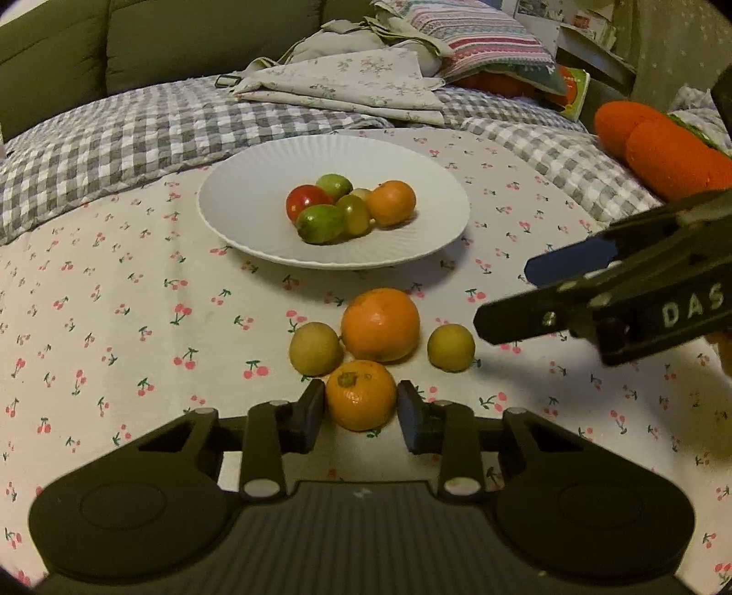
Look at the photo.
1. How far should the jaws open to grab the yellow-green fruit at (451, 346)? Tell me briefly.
I'd say 0.027 m.
